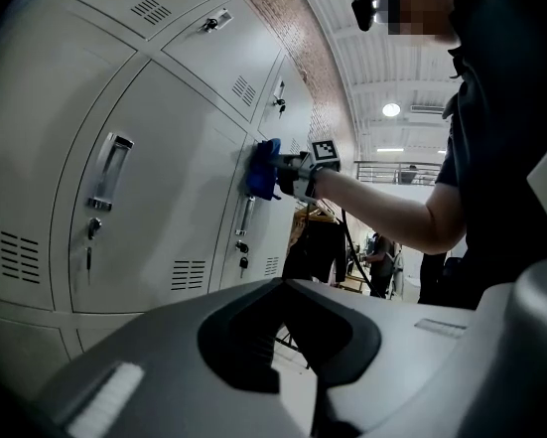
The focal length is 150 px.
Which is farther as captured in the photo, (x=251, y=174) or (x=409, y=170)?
(x=409, y=170)

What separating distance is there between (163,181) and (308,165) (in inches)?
11.35

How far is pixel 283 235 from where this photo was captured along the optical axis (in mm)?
543

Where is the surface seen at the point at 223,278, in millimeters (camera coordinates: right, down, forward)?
(-119, 143, 341)

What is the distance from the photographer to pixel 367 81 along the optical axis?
276.3 centimetres

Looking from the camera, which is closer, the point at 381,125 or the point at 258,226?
the point at 258,226

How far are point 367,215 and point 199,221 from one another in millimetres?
351

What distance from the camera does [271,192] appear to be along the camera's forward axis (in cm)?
39.7

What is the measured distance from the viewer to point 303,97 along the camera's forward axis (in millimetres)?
552

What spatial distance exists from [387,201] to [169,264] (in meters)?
0.45

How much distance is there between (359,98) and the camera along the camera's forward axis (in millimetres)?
3305

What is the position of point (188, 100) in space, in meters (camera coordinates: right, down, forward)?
(-0.160, -0.212, 0.208)

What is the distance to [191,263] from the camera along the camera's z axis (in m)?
0.27

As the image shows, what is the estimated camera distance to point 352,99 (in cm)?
334.7

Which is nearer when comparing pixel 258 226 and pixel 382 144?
pixel 258 226

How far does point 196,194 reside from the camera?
26.3 cm

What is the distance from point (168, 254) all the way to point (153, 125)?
0.704 ft

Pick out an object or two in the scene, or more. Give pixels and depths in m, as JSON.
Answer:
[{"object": "doors", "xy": [163, 185], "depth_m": 0.212}, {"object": "cloth", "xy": [260, 170], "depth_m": 0.370}]
